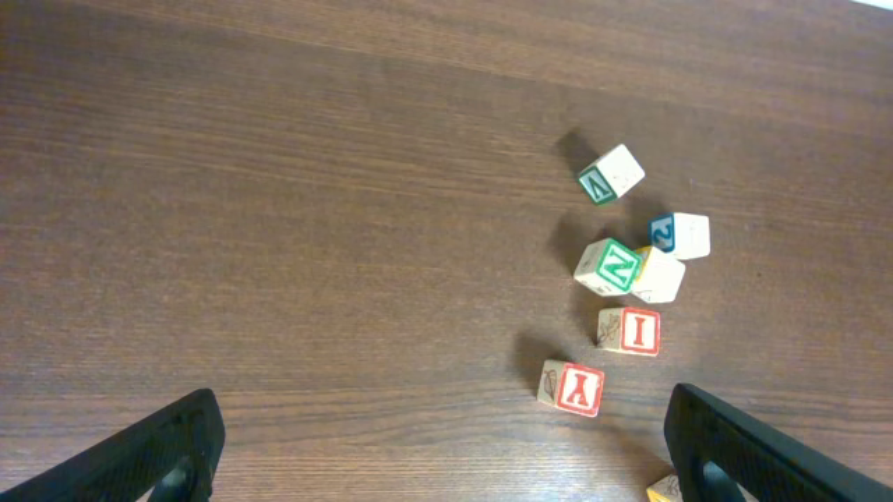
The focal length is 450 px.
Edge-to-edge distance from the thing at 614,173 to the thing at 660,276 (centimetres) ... 4.1
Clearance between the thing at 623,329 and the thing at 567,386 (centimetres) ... 2.0
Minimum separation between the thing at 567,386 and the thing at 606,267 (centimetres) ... 5.7
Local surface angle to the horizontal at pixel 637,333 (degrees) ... 1
